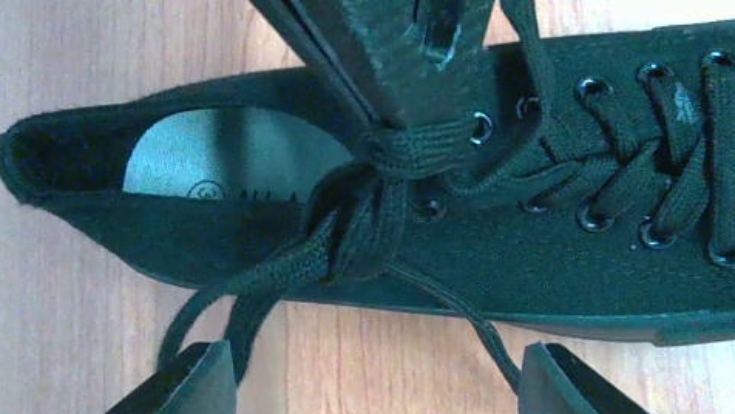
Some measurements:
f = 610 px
How far apart sideways are the gripper tips and the shoe at pixel (612, 285), and in what direction in m?
right by 0.062
Depth estimate for the insole at pixel (195, 153), please. In m, please.
0.194
Looking through the gripper camera, what's the vertical distance between the gripper's aim line and the small eyelets at pixel (592, 87) in m?
up by 0.024
What depth would a depth sensor at the camera report for the shoe at pixel (612, 285) in m?
0.159
Moving forward 0.2 m along where it's aimed, does the hand stay short of the small eyelets at pixel (592, 87)?
no
